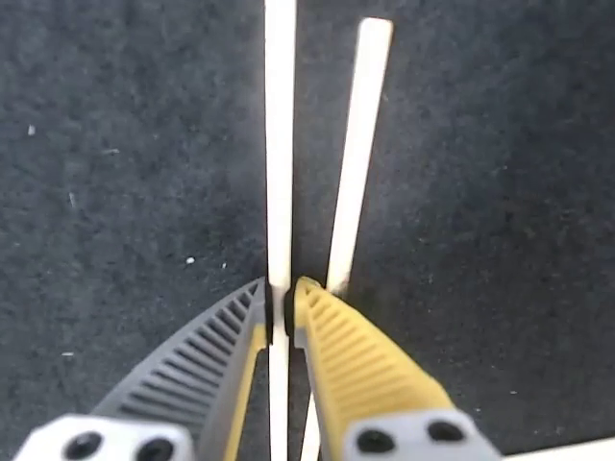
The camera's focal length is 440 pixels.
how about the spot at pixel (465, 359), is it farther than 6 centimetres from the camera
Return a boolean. True
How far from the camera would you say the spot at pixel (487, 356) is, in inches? The distance from the camera to the spot at pixel (487, 356) is 5.6 inches.
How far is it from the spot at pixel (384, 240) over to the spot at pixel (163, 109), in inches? The distance from the spot at pixel (384, 240) to the spot at pixel (163, 109) is 2.7 inches.
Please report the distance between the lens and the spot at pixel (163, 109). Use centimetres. The z-distance from the camera to the spot at pixel (163, 109) is 10.7 centimetres.
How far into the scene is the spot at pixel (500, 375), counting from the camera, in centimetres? Looking through the camera, the spot at pixel (500, 375) is about 14.6 centimetres away.
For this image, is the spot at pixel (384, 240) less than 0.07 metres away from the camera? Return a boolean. False
